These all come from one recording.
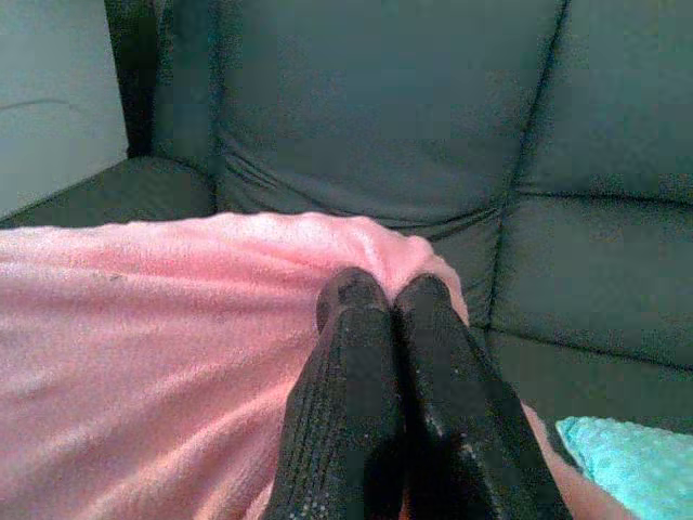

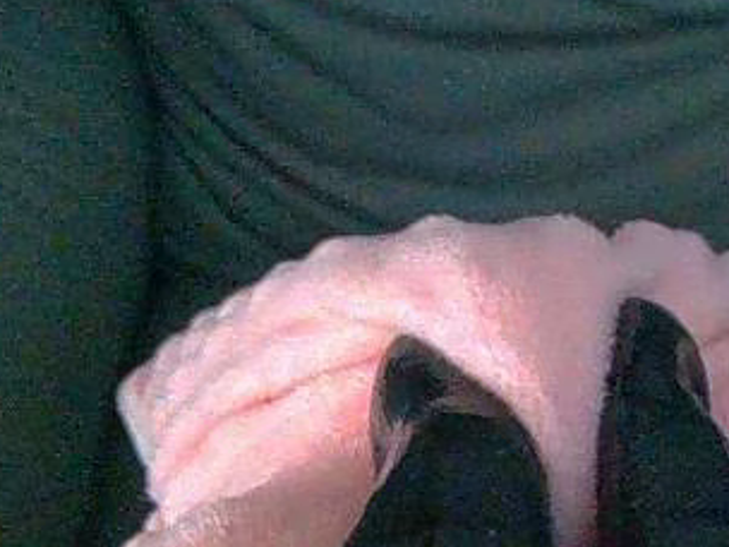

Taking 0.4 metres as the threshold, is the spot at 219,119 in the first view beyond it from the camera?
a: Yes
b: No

a

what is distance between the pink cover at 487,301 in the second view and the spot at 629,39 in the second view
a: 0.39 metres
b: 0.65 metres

a

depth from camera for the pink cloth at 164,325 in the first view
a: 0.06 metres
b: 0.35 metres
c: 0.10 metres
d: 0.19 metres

c

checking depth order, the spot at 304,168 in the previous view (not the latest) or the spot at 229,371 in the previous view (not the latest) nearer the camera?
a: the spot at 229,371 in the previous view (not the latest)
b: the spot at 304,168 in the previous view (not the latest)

a

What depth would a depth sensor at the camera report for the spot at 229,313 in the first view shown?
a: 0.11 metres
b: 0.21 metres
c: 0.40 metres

a

